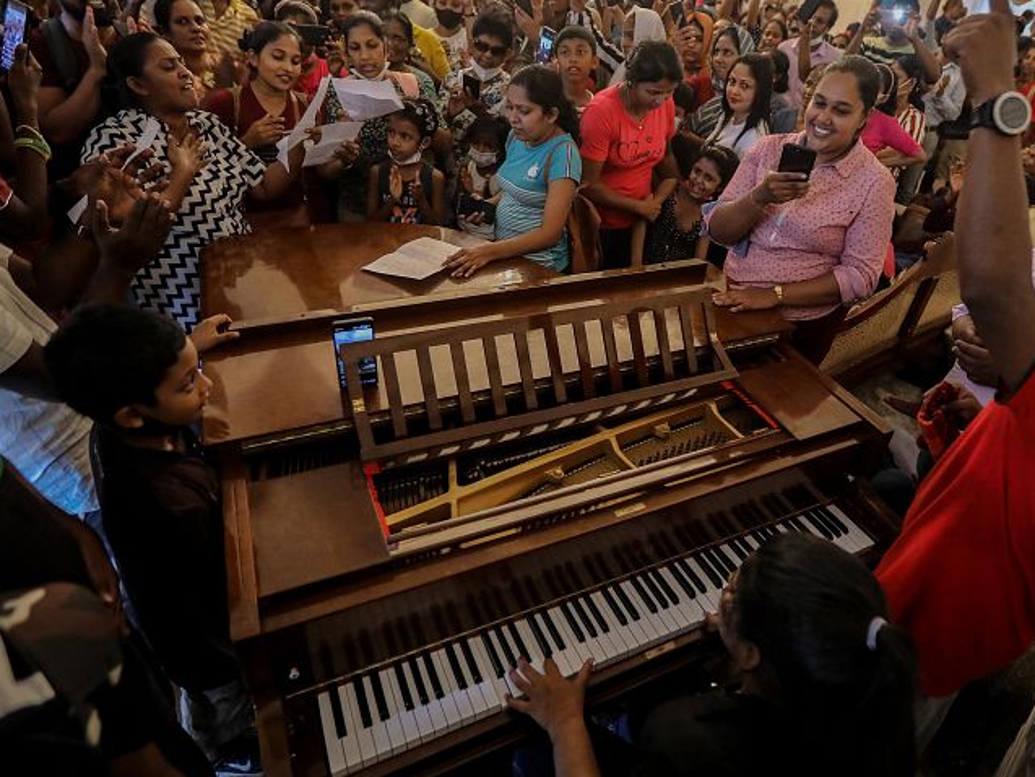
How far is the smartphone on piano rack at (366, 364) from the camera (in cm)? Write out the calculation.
Endpoints: (362, 318), (365, 387)
Actual span ≈ 24.1 cm
Span in pixels = √((365 − 362)² + (387 − 318)²) = 69 px
Focal length ≈ 650 px
Distance from the camera = focal length × actual span ÷ span in pixels = 650 × 24.1 ÷ 69 = 227.0 cm
